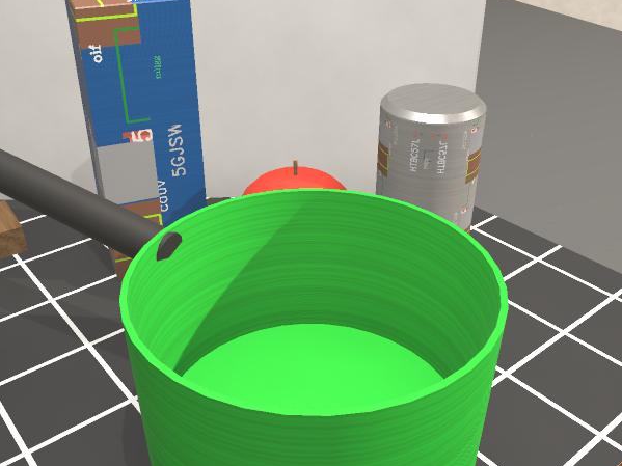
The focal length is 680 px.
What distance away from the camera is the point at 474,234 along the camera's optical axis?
523 mm

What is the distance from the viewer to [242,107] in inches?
20.95

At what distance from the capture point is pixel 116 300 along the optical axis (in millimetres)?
448

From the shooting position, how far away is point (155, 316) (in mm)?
342

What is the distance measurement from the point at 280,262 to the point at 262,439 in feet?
0.538

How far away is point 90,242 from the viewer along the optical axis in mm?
511

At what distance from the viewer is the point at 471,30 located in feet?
1.660

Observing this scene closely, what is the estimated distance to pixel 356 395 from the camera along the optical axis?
1.214 feet

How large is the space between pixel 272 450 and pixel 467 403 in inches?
3.06

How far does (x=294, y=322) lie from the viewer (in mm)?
421

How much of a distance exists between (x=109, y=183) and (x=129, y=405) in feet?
0.463

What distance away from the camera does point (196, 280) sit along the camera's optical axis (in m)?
0.371

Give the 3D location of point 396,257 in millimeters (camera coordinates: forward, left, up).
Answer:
(382, -47, -14)

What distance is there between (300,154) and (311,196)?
0.592 feet

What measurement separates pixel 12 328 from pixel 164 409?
0.668ft

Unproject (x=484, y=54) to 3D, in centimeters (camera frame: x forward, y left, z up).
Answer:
(93.6, -23.9, 24.7)

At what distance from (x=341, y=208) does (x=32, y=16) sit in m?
0.287

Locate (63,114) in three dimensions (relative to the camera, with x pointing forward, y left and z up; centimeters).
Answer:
(53.1, 19.5, 9.3)
